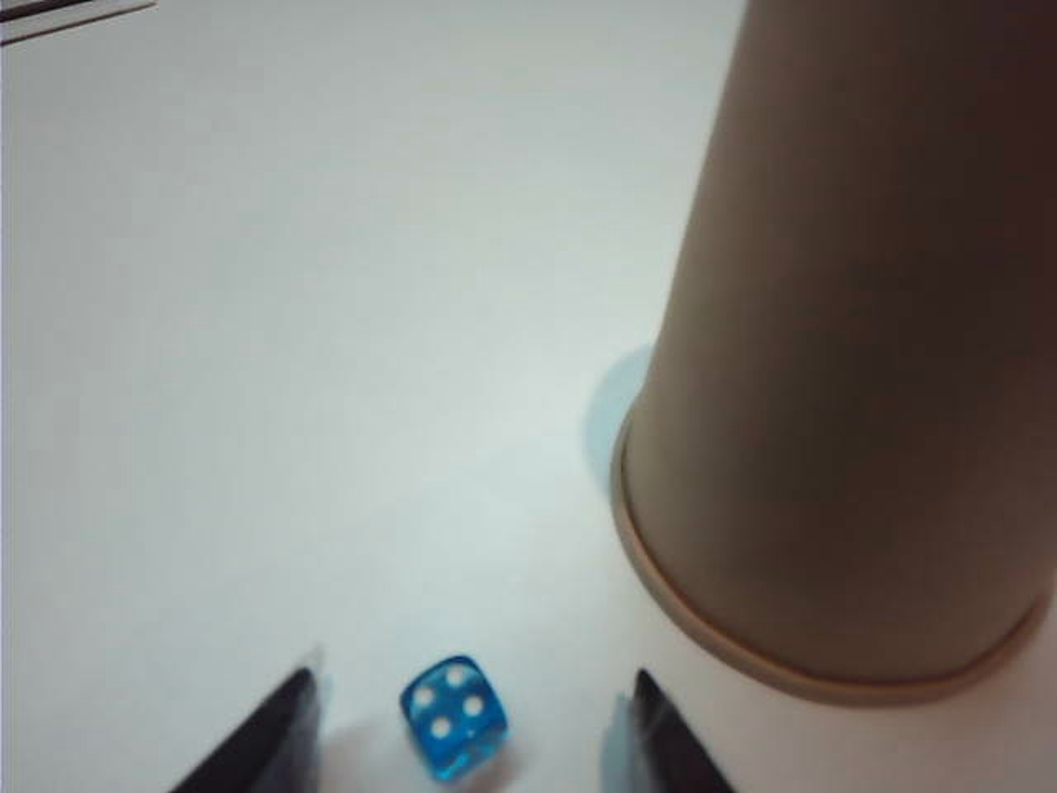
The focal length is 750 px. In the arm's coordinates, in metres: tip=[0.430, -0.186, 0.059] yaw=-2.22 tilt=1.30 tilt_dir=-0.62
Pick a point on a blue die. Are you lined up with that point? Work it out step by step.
Blue die: pixel (453, 709)
Spot straight below the gripper: (475, 715)
Gap right in the picture ≈ -0.003 m
Gap up in the picture ≈ 0.000 m
Picture right, in the arm's axes = (cos(yaw), sin(yaw)) = (cos(-2.22), sin(-2.22)) = (-0.605, -0.797)
Picture up, in the arm's axes = (-sin(yaw), cos(yaw)) = (0.797, -0.605)
Move = gap right × picture right + gap up × picture up = -0.003 × (-0.605, -0.797) + 0.000 × (0.797, -0.605) = (0.002, 0.002) m
Goal = tip + move = (0.430, -0.186) + (0.002, 0.002) = (0.432, -0.184) m
Length of the move = √(0.002² + 0.002²) = 0.003 m
Lined up (within 0.02 m)? 0.003 < 0.02, so yes
